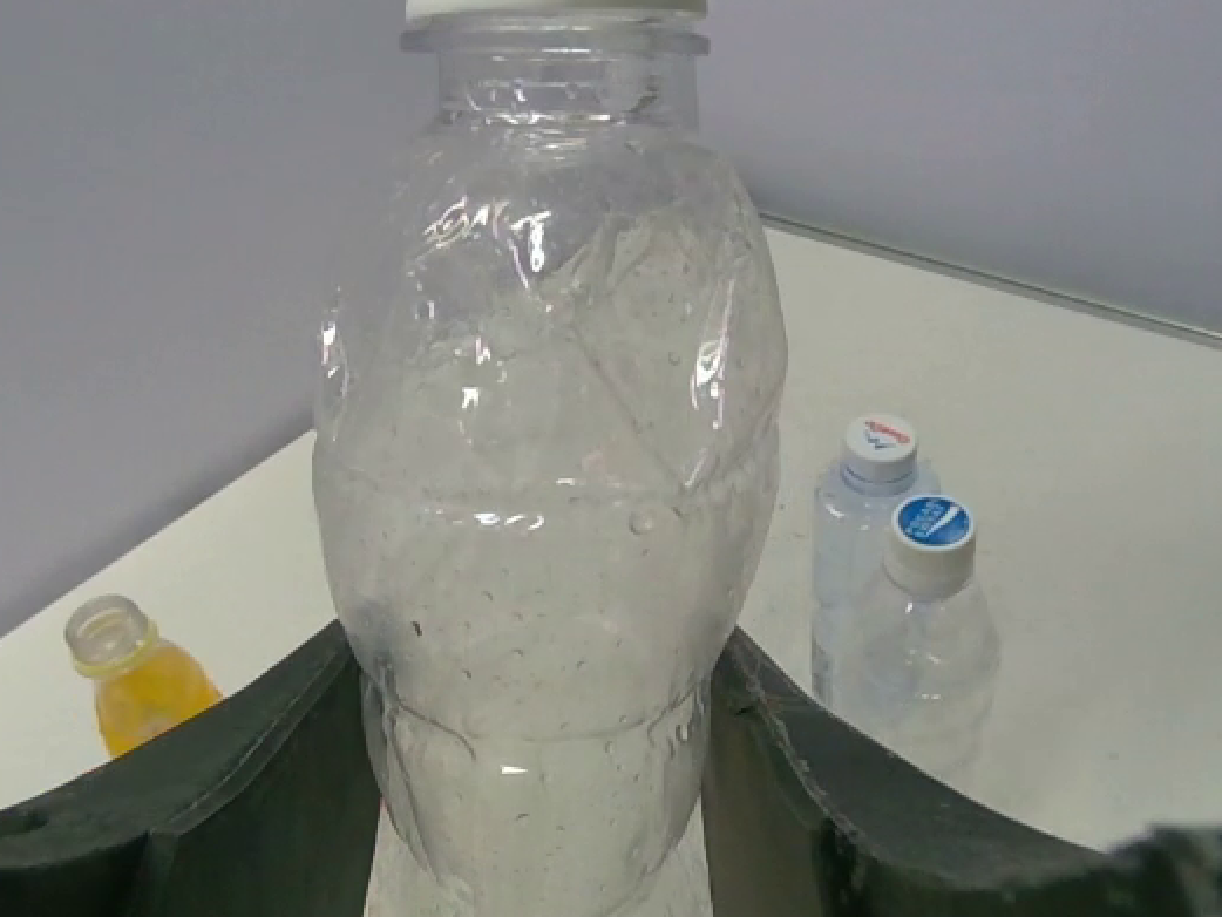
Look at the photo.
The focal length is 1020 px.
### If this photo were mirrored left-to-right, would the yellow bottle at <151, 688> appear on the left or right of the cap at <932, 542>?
right

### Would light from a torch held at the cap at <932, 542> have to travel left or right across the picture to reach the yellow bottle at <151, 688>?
left

